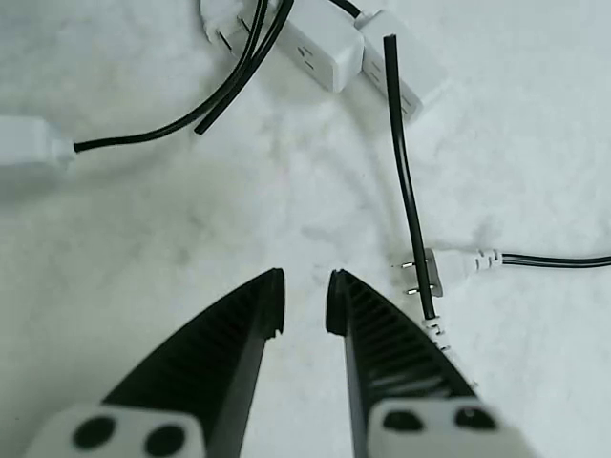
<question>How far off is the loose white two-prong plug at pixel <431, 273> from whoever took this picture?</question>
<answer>Looks like 207 mm.</answer>
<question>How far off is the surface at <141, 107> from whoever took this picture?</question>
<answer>Looks like 221 mm.</answer>
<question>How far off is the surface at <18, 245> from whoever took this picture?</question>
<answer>Looks like 208 mm.</answer>
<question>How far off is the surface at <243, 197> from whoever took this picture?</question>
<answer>Looks like 216 mm.</answer>
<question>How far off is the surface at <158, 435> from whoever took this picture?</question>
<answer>Looks like 71 mm.</answer>
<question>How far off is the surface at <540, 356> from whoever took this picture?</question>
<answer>Looks like 210 mm.</answer>
